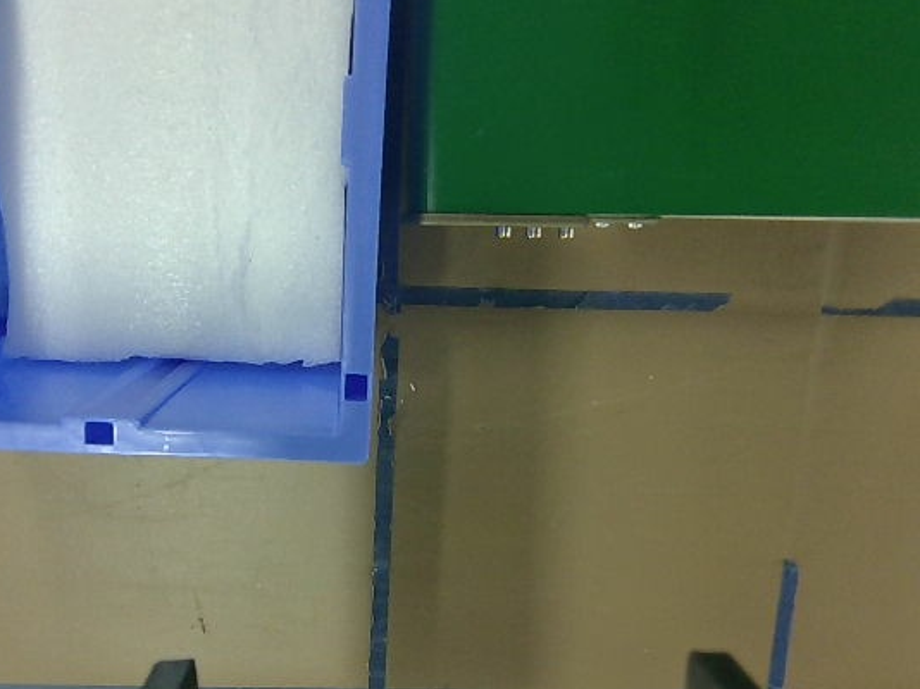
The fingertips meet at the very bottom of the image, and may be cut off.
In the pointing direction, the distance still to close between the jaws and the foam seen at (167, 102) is 23.7 cm.
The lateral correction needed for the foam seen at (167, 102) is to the left.
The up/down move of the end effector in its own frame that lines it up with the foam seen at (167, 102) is 16.7 cm up.
